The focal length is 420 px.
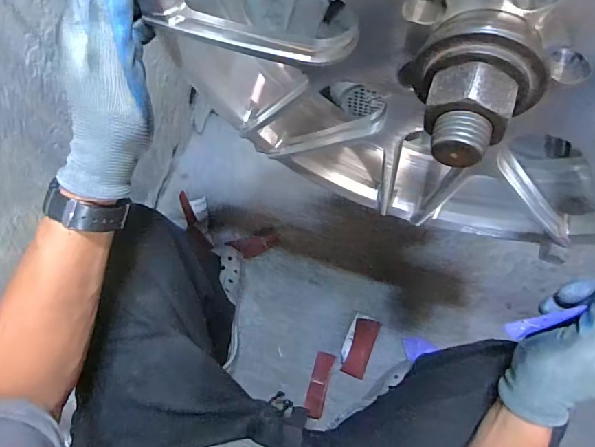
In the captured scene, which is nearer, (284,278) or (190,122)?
(284,278)

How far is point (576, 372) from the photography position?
0.334m

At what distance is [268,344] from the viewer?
884mm

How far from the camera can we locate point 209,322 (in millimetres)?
572

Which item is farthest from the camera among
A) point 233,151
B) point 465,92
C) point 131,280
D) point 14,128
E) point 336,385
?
point 233,151

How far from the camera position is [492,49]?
27.2cm

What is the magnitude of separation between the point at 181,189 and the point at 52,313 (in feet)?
2.219

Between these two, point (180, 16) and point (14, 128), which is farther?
point (14, 128)

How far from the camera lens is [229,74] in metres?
0.432

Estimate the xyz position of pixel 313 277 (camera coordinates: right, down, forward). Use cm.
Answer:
(3.5, 11.6, 91.2)

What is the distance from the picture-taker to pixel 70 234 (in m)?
0.325

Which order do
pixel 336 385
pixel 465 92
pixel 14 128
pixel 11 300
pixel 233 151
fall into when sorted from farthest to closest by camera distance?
pixel 233 151
pixel 336 385
pixel 14 128
pixel 11 300
pixel 465 92

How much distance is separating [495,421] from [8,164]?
0.648 m

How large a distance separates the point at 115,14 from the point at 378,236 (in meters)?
0.809

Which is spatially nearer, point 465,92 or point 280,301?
point 465,92

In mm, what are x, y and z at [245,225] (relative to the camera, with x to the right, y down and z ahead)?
(-118, 4, 961)

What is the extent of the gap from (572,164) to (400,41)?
0.880 feet

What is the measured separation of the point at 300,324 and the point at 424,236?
34.9 cm

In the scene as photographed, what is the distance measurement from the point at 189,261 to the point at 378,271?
1.895ft

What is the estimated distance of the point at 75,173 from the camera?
30.9cm

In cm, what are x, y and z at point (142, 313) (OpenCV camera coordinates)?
(-16.9, 9.8, 46.1)

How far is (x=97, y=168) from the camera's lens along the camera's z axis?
0.306 metres

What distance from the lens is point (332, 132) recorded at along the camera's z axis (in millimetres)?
462
